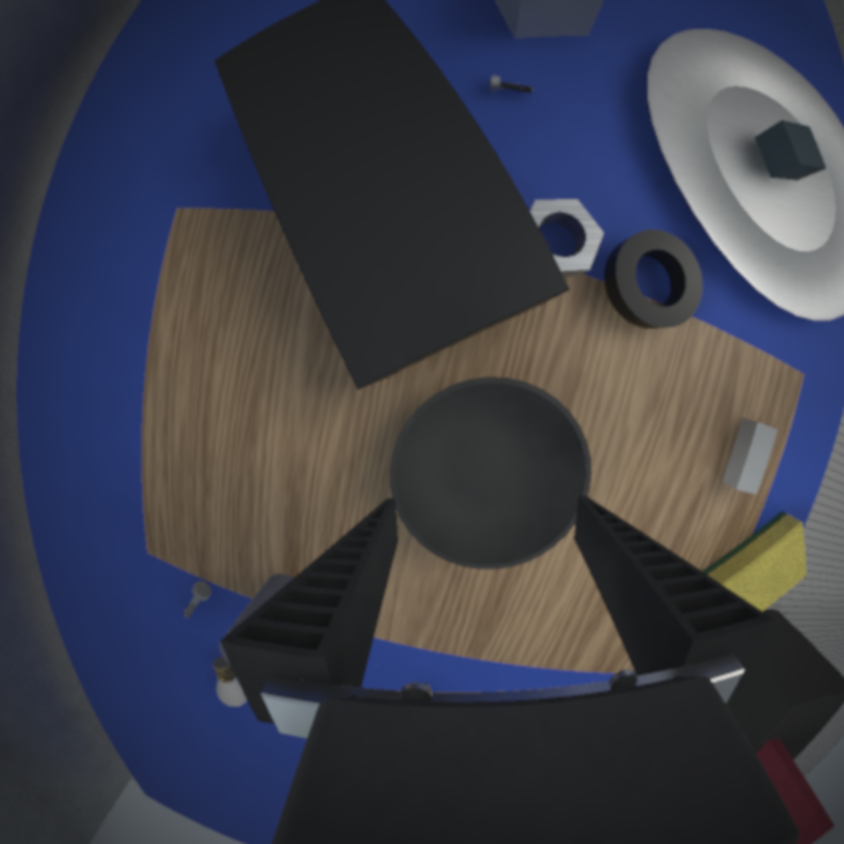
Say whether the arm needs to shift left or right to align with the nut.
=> right
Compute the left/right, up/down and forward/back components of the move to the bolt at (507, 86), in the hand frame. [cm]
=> right by 1.8 cm; up by 22.2 cm; forward by 8.1 cm
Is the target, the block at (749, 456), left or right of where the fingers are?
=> right
